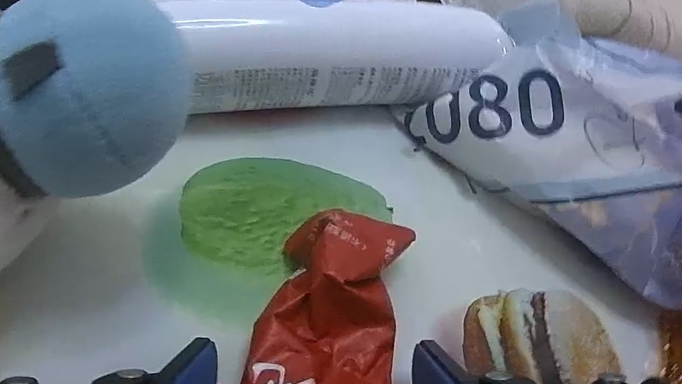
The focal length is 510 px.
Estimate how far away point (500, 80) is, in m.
0.22
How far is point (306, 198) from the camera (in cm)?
21.9
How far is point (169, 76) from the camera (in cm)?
11.6
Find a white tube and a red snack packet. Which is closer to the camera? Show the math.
White tube: at (331, 63), depth ≈ 22.6 cm
Red snack packet: at (317, 350), depth ≈ 15.2 cm
Depths: 15.2 < 22.6
Answer: red snack packet
